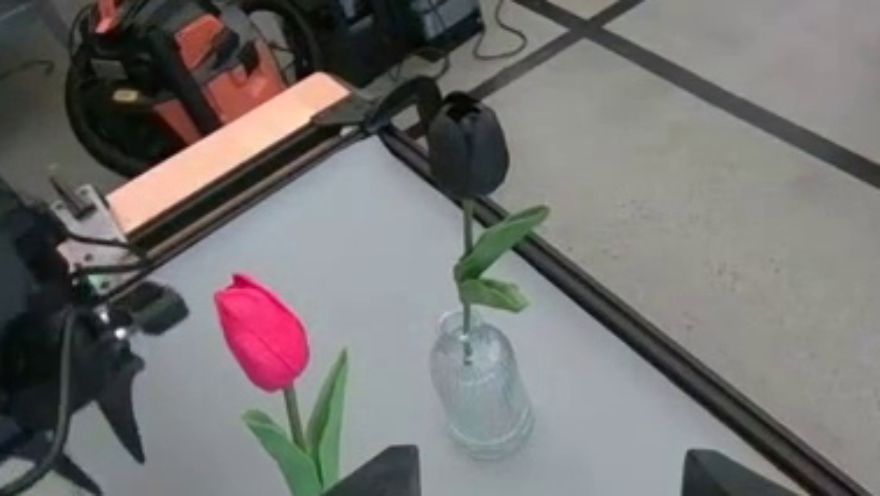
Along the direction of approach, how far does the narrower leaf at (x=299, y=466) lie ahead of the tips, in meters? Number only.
0.172
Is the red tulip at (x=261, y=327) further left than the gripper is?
yes
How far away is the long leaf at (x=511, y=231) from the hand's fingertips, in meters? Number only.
0.273
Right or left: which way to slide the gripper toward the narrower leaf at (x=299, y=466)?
left
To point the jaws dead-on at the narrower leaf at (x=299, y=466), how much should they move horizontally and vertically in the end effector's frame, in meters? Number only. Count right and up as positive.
(-0.086, -0.097)
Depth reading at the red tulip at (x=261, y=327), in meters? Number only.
0.279
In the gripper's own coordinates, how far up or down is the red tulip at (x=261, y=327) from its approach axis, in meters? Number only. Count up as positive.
-0.036
